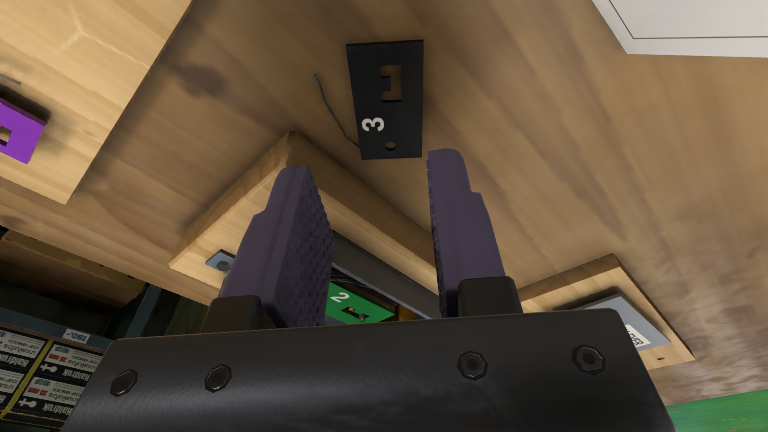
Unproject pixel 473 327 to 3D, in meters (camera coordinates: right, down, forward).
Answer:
(0.015, 0.019, 0.064)

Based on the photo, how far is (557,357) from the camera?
0.193 feet

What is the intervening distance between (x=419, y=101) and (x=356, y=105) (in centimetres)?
2.9

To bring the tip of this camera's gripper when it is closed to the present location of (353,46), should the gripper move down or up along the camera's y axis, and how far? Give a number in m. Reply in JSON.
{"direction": "up", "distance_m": 0.064}

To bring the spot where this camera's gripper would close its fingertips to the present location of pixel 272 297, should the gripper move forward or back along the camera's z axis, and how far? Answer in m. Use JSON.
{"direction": "back", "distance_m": 0.047}

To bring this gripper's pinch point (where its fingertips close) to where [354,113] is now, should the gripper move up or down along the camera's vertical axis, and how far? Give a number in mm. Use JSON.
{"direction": "up", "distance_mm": 44}

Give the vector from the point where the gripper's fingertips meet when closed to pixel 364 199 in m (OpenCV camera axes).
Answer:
(-0.008, -0.004, 0.072)

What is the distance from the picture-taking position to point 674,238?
0.812ft

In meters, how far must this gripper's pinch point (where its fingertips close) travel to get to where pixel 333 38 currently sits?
0.073

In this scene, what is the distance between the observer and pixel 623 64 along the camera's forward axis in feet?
0.525

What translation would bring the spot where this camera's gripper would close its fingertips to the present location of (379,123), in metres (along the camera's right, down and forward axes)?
(0.001, -0.039, 0.049)

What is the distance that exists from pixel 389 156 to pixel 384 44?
58 millimetres

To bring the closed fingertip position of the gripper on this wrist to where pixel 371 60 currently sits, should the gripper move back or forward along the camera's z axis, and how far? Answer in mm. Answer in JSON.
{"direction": "forward", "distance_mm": 26}

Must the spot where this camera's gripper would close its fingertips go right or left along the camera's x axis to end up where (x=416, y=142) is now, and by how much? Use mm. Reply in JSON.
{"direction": "right", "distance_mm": 19}

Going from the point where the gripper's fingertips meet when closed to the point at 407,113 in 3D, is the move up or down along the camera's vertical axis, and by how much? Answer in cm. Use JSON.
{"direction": "up", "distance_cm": 4.3}

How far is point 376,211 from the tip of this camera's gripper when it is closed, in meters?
0.076

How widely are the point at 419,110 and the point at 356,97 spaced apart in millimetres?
30

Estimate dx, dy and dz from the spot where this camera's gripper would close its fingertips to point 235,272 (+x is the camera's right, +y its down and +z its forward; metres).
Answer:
(-0.033, 0.019, -0.041)

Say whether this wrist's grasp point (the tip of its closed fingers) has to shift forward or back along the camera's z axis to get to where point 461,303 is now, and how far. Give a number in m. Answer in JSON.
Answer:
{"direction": "back", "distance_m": 0.056}

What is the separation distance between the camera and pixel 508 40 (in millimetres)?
153
